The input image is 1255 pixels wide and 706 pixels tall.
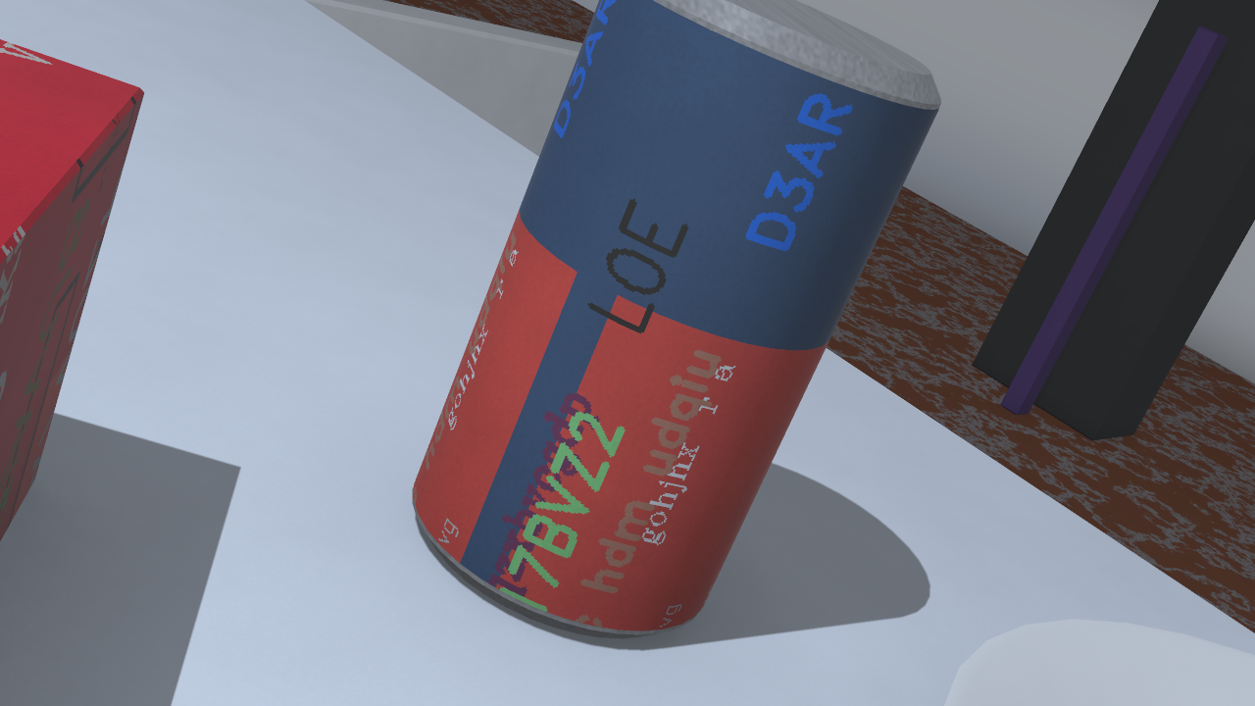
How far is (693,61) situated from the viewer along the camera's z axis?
25.1cm

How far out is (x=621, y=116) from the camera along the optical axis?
0.852ft

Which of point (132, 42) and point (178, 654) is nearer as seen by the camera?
point (178, 654)

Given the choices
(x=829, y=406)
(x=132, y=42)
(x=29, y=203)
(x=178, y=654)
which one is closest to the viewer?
(x=29, y=203)

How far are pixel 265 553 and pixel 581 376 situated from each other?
2.64 inches

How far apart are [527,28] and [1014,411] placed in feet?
8.67

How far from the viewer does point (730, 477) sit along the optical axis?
283mm

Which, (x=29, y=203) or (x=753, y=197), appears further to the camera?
(x=753, y=197)

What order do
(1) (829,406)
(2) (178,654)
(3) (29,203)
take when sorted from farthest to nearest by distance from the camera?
1. (1) (829,406)
2. (2) (178,654)
3. (3) (29,203)

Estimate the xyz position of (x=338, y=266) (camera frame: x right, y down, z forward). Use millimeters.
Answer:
(-81, -24, 420)

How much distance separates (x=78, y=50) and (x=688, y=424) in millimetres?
331

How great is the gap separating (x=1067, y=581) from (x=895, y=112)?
0.672 ft

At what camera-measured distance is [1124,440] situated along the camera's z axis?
3334 mm

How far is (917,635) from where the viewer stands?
0.35 m

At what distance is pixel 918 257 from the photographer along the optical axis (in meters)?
4.26

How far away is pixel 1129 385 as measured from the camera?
320.9 cm

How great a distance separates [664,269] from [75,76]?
10.1 cm

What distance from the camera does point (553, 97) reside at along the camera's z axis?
4.966 feet

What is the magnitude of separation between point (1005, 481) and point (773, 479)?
0.11m

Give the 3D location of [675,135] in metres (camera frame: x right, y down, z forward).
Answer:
(0.008, -0.037, 0.255)

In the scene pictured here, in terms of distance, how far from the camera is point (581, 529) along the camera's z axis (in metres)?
0.28

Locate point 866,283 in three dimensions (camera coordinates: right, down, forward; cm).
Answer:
(59.7, -17.3, 373.4)

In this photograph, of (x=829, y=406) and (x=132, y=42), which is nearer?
(x=829, y=406)
